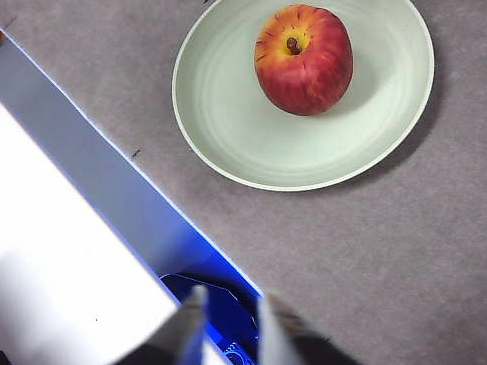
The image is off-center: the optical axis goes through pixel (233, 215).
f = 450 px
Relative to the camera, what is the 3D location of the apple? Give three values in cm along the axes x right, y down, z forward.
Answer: (4.7, -11.6, 30.9)
